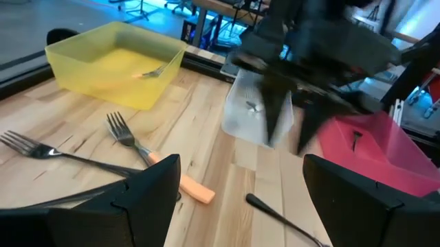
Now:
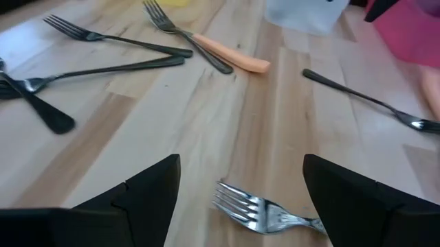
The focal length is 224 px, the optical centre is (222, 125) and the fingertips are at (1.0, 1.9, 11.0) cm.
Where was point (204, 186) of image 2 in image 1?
out of view
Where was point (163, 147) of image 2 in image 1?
out of view
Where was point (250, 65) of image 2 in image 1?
[197, 195]
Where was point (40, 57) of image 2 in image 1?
out of view
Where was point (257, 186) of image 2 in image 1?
out of view
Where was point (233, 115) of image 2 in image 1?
out of view
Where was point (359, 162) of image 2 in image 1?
out of view
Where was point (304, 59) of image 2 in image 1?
[250, 178]
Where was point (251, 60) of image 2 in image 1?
[198, 189]
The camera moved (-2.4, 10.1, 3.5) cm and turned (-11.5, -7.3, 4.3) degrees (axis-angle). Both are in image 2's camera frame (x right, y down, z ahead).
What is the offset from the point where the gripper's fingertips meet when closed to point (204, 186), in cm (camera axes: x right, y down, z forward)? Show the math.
Match in image 1: out of view, so can't triangulate
Depth by eye ≈ 16.2 cm
Right of the camera = (x - centre x) · depth / focal length = (204 - 222) · 16.2 / 224 = -1.3 cm
Down from the camera = (y - centre y) · depth / focal length = (186 - 125) · 16.2 / 224 = 4.4 cm
Offset = (right, down, depth) - fingertips = (-1.3, 4.4, 16.2) - (1.0, 1.9, 11.0) = (-2.3, 2.5, 5.2) cm
Between the fingers? no
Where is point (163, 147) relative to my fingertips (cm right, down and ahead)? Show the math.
Match in image 1: out of view, so can't triangulate
Depth by eye ≈ 18.0 cm
Right of the camera = (x - centre x) · depth / focal length = (163 - 222) · 18.0 / 224 = -4.7 cm
Down from the camera = (y - centre y) · depth / focal length = (147 - 125) · 18.0 / 224 = 1.8 cm
Offset = (right, down, depth) - fingertips = (-4.7, 1.8, 18.0) - (1.0, 1.9, 11.0) = (-5.7, -0.1, 7.0) cm
Between the fingers? no
